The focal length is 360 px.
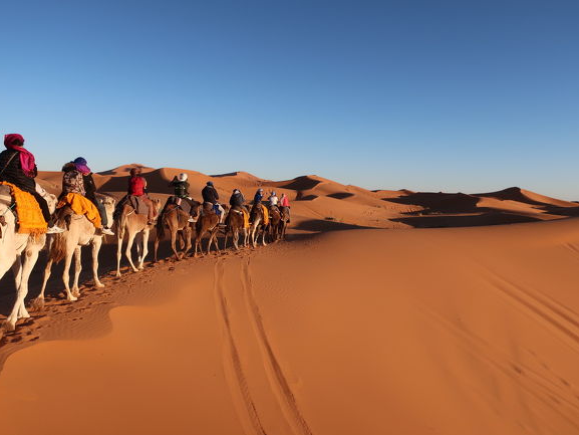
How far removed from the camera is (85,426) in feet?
11.1

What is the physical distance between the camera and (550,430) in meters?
4.88

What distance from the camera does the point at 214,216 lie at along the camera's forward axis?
12168 mm

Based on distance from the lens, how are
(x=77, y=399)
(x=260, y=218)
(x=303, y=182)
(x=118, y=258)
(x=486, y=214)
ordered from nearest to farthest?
(x=77, y=399) → (x=118, y=258) → (x=260, y=218) → (x=486, y=214) → (x=303, y=182)

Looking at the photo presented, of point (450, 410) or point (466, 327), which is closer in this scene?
point (450, 410)

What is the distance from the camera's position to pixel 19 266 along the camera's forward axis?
20.3 feet

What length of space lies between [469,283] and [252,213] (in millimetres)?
7975

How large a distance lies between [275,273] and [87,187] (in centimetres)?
451

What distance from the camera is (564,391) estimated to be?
5.75 meters

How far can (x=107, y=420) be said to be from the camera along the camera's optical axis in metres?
3.51

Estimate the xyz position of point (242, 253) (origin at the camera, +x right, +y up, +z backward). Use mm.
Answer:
(-1483, -1149, -11508)

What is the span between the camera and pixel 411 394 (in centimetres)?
503

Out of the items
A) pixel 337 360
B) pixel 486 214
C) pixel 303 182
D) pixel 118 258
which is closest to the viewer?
pixel 337 360

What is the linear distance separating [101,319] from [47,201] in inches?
97.3

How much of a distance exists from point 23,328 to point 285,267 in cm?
549

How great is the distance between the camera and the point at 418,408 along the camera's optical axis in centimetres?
479

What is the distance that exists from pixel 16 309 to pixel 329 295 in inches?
210

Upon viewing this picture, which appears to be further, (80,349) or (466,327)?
(466,327)

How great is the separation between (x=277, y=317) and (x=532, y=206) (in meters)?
50.2

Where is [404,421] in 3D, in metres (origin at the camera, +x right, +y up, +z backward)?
(1.45, -2.56, -4.49)

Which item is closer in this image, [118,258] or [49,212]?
[49,212]

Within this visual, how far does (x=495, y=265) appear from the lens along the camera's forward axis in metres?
10.4

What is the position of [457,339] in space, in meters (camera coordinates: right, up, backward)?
(3.14, -2.27, -6.65)
